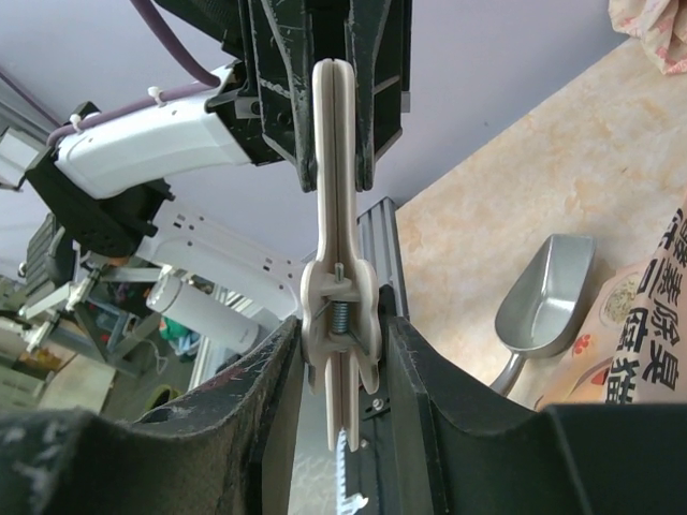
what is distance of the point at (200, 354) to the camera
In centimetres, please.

around 106.8 centimetres

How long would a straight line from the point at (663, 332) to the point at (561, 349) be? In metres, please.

around 0.205 metres

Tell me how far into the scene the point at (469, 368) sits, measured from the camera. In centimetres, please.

around 52.2 centimetres

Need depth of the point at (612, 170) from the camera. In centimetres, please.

around 51.6 centimetres

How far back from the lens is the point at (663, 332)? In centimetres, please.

around 24.8 centimetres

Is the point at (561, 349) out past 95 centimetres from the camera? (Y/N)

N

